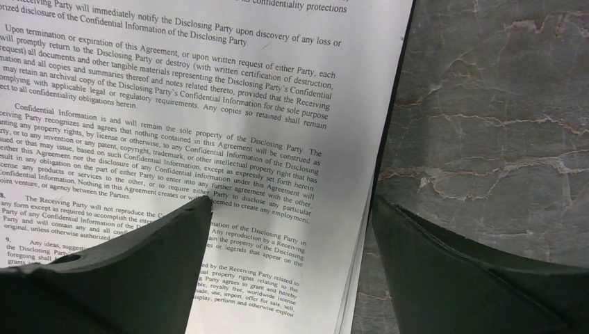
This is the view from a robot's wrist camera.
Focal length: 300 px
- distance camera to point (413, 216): 4.4 in
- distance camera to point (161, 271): 3.7 in
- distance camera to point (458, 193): 5.8 in
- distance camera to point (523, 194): 5.8 in
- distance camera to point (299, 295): 6.7 in
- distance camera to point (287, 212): 6.1 in
